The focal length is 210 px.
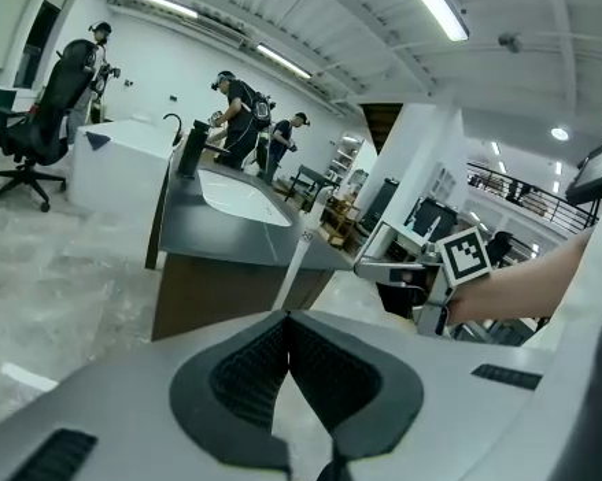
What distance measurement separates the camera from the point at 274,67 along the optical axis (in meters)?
3.622

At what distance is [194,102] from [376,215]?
14.295 ft

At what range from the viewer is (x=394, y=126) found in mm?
3022

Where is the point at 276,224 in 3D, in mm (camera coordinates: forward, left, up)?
(622, 74, 49)

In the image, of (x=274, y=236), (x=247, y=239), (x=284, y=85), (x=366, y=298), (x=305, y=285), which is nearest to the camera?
(x=247, y=239)

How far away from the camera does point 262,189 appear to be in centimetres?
91.9

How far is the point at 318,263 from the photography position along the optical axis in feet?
1.649

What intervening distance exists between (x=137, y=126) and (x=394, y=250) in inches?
132.78

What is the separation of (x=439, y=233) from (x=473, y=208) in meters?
4.024

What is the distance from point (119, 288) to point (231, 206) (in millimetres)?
848

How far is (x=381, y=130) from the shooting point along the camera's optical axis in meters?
4.087

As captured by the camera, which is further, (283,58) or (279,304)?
(283,58)

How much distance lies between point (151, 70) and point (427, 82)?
200.06 inches

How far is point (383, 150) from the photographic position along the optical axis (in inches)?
123.94

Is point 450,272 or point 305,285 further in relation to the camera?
point 305,285

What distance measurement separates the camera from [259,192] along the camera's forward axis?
88.2 cm

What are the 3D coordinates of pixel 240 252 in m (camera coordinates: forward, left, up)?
(0.371, 0.110, -0.024)

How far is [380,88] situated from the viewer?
319.3cm

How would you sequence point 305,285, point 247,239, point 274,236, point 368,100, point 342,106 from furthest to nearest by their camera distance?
point 342,106 > point 368,100 > point 305,285 > point 274,236 > point 247,239

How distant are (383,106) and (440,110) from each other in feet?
5.699

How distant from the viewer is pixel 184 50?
2805 millimetres

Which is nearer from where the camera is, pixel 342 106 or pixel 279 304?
pixel 279 304

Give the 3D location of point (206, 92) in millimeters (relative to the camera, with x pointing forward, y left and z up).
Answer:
(3509, 2026, 3171)
